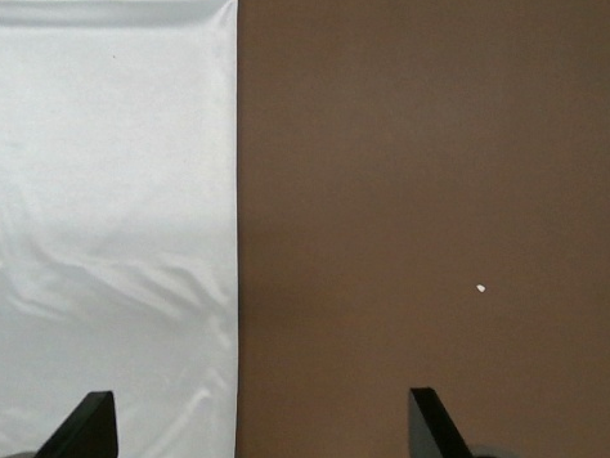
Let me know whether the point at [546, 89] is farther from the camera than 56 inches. no
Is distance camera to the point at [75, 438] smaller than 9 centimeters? no
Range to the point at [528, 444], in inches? 25.5 inches
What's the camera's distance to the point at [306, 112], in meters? 0.591 meters
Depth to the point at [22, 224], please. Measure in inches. 23.9 inches
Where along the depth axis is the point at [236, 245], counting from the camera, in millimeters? 612 millimeters
